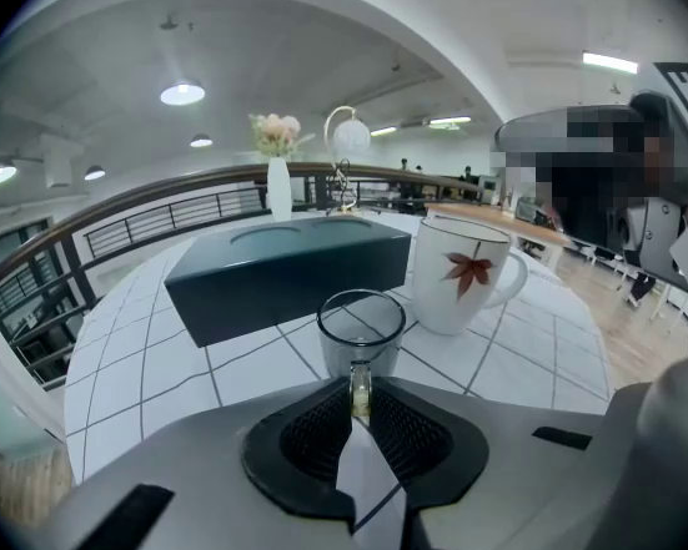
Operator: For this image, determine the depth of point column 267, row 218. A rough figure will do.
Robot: 69 cm.
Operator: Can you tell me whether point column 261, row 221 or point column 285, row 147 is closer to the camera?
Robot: Point column 285, row 147.
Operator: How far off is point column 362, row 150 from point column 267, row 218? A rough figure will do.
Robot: 43 cm.
